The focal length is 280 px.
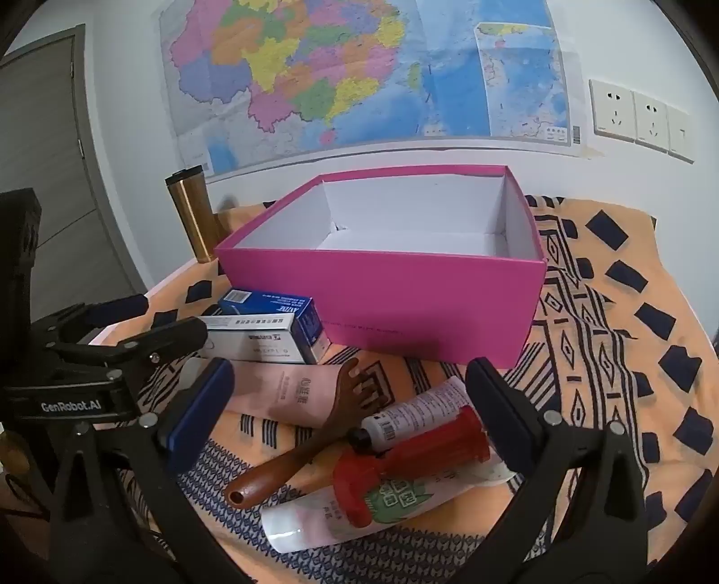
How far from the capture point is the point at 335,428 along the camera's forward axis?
17.3cm

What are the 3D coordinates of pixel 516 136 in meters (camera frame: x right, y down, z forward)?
(0.248, -0.216, 0.313)

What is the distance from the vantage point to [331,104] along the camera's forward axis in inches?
16.05

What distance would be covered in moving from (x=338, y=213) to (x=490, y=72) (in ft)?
1.133

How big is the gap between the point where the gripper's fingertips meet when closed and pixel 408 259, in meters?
0.077

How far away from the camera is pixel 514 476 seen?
0.120 meters

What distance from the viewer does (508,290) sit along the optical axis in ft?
0.512

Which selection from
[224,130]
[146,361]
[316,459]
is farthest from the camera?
[224,130]

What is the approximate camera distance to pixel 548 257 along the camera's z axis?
0.304 m

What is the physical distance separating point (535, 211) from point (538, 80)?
203mm

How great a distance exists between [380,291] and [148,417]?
0.547 feet

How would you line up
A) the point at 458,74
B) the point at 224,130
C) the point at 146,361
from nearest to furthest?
1. the point at 146,361
2. the point at 458,74
3. the point at 224,130

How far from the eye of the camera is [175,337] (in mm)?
119

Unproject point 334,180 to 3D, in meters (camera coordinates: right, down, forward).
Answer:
(-0.024, -0.164, 0.424)

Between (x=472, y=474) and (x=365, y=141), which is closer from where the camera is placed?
(x=472, y=474)

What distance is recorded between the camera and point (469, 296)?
17.1cm

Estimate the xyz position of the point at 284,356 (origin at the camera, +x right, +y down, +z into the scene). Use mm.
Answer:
(-54, 62, 223)

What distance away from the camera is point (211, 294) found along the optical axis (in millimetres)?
400

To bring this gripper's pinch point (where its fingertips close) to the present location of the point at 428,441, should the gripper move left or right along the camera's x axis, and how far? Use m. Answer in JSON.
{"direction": "right", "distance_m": 0.041}

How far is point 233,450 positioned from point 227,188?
0.624 metres

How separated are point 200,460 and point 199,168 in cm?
49.9

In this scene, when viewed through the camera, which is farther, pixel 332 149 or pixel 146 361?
pixel 332 149

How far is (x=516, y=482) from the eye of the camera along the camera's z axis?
0.384 ft

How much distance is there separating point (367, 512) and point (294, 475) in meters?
0.087

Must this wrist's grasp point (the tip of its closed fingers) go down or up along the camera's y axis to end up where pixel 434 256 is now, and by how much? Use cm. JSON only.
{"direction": "up", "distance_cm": 5.2}

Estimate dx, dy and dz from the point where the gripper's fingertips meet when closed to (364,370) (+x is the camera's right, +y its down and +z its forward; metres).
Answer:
(0.012, 0.041, 0.104)

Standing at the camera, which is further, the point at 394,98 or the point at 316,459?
the point at 394,98
